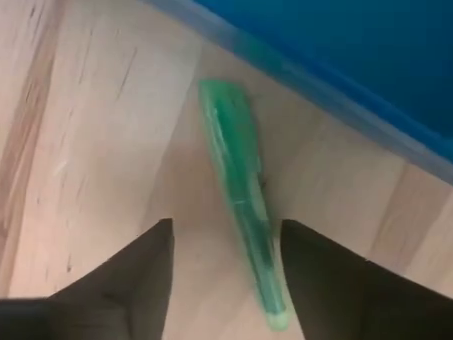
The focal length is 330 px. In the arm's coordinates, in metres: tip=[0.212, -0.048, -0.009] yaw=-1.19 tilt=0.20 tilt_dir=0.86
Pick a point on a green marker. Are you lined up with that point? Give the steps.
Green marker: pixel (244, 197)
Where the gripper would land: (230, 227)
Gap right in the picture ≈ 0.005 m
Gap up in the picture ≈ 0.012 m
Picture right, in the arm's axes = (cos(yaw), sin(yaw)) = (cos(-1.19), sin(-1.19)) = (0.372, -0.928)
Picture up, in the arm's axes = (-sin(yaw), cos(yaw)) = (0.928, 0.372)
Move = gap right × picture right + gap up × picture up = 0.005 × (0.372, -0.928) + 0.012 × (0.928, 0.372) = (0.013, 0.000) m
New position = tip + move = (0.212, -0.048) + (0.013, 0.000) = (0.225, -0.048) m
Length of the move = √(0.013² + 0.000²) = 0.013 m
Lined up (within 0.02 m)? 0.013 < 0.02, so yes
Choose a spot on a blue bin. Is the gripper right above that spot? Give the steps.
Blue bin: pixel (402, 66)
Where the gripper would land: (230, 227)
Gap right in the picture ≈ 0.054 m
Gap up in the picture ≈ 0.055 m
Picture right, in the arm's axes = (cos(yaw), sin(yaw)) = (cos(-1.19), sin(-1.19)) = (0.372, -0.928)
Picture up, in the arm's axes = (-sin(yaw), cos(yaw)) = (0.928, 0.372)
Move = gap right × picture right + gap up × picture up = 0.054 × (0.372, -0.928) + 0.055 × (0.928, 0.372) = (0.071, -0.030) m
New position = tip + move = (0.212, -0.048) + (0.071, -0.030) = (0.283, -0.078) m
Length of the move = √(0.071² + (-0.030)²) = 0.077 m
Lined up (within 0.02 m)? 0.077 ≥ 0.02, so no
